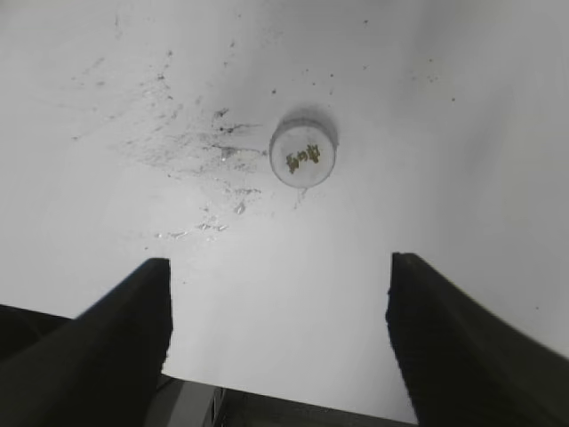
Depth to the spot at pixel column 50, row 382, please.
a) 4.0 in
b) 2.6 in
b
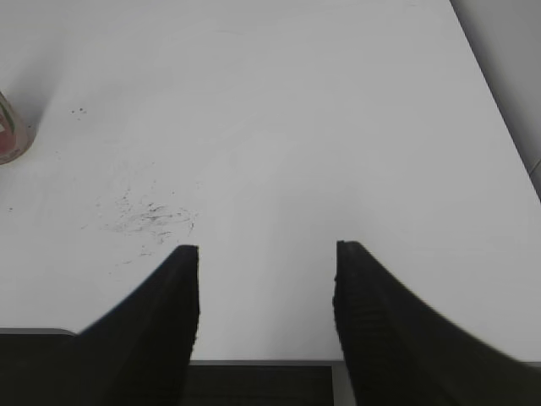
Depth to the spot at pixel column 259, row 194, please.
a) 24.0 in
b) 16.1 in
b
